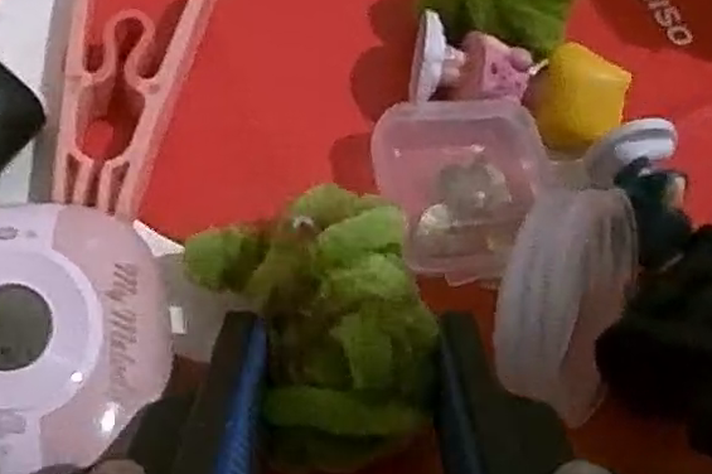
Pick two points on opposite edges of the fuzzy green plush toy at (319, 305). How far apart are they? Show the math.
Actual size ≈ 4.1 cm
Edge pixels: (283, 214), (379, 456)
Size in pixels = √((379 - 283)² + (456 - 214)²) = 260 px
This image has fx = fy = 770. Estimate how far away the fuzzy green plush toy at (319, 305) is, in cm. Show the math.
Depth = focal length · actual size / size in pixels = 770 · 4.1 / 260 = 12.1 cm
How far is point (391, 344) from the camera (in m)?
0.109
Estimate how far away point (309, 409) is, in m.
0.107
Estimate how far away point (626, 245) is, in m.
0.132
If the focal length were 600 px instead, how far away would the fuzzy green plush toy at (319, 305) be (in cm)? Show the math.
Depth = focal length · actual size / size in pixels = 600 · 4.1 / 260 = 9.5 cm
